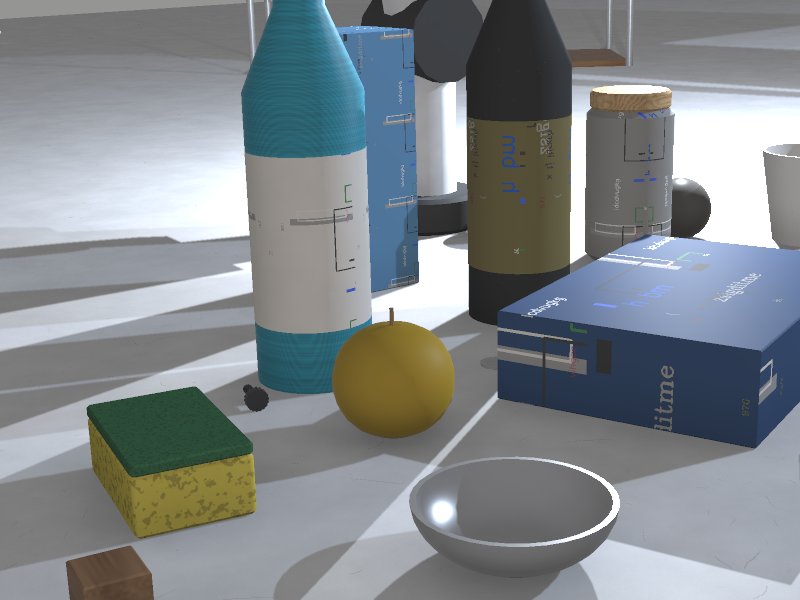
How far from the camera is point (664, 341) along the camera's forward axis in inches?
27.59

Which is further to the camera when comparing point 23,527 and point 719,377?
point 719,377

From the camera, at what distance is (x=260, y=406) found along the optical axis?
2.499 ft

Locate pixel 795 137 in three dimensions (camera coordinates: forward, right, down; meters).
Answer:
(1.716, 0.542, -0.223)

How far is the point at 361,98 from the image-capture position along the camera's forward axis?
766 millimetres

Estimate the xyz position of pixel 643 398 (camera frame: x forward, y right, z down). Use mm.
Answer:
(717, 139, 56)

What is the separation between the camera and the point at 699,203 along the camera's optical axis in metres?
1.13

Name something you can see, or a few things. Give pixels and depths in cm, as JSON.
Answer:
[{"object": "box", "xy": [663, 339], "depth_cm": 70.1}, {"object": "ball", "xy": [688, 208], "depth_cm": 113.0}]

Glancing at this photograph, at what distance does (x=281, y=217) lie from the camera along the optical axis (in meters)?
0.76

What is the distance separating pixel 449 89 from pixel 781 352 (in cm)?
56.8

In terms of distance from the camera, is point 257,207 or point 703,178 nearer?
point 257,207

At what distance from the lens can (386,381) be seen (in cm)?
68.1

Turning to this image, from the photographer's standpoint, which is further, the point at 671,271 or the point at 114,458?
the point at 671,271

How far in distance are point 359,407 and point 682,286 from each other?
0.785 feet

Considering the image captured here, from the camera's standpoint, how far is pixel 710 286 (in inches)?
31.35

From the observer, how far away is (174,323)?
945 millimetres

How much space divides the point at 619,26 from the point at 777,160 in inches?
113.84

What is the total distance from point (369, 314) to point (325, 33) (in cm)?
17.9
